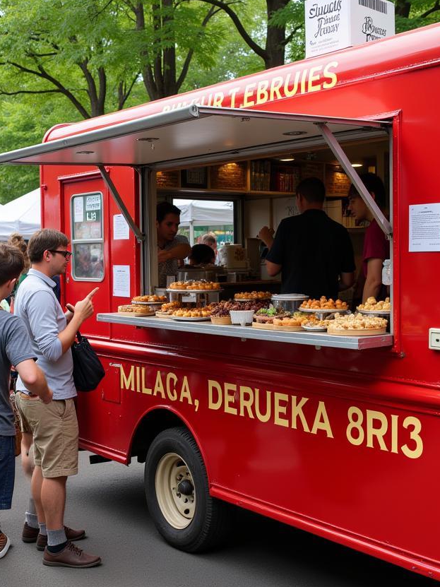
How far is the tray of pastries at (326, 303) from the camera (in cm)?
422.3
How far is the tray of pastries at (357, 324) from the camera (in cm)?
368.8
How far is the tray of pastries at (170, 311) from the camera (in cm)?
521.5
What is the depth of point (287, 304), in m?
4.61
